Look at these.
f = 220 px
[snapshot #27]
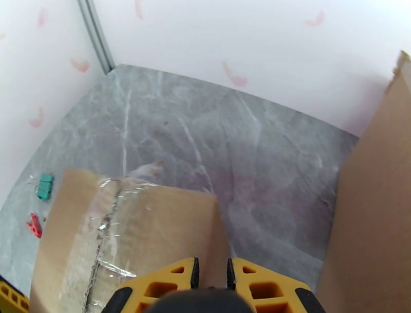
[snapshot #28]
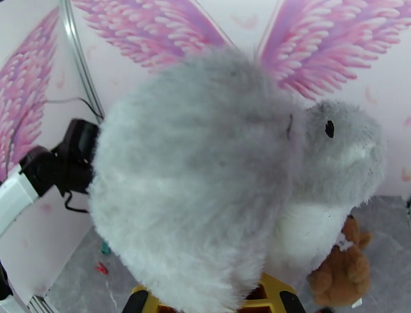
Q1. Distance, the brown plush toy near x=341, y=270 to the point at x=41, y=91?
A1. Around 981 mm, point to point.

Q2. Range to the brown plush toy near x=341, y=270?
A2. The depth is 329 mm.

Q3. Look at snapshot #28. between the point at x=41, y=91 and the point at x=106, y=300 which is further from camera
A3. It would be the point at x=41, y=91.

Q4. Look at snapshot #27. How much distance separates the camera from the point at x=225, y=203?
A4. 298 mm from the camera.

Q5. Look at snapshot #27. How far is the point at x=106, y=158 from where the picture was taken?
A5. About 356 mm.

